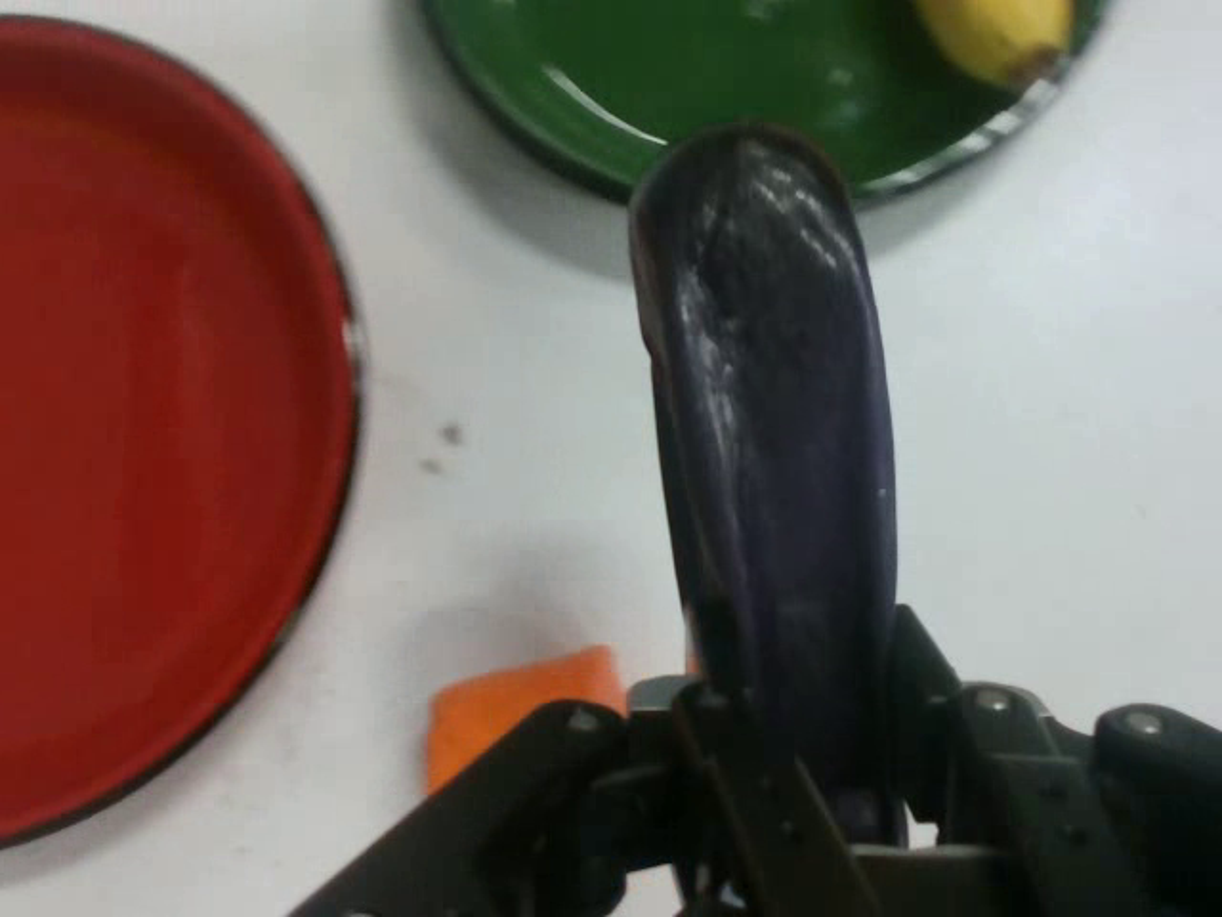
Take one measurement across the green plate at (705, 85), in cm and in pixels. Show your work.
Physical size ≈ 16.7 cm
Opposite edges: (482, 99), (1049, 99)
Size in the image = 1049 - 482 = 567 px
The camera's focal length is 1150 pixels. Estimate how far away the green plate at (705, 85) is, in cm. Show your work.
Depth = focal length * physical size / size in the image = 1150 * 16.7 / 567 = 33.9 cm
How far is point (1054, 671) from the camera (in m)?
0.345
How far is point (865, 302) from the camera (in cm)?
16.2
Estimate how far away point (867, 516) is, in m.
0.161
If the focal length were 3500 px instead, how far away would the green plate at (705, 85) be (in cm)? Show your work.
Depth = focal length * physical size / size in the image = 3500 * 16.7 / 567 = 103.1 cm
